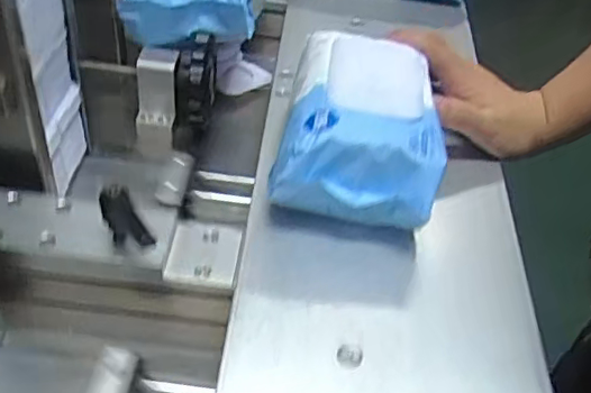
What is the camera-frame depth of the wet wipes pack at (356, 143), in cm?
44.3
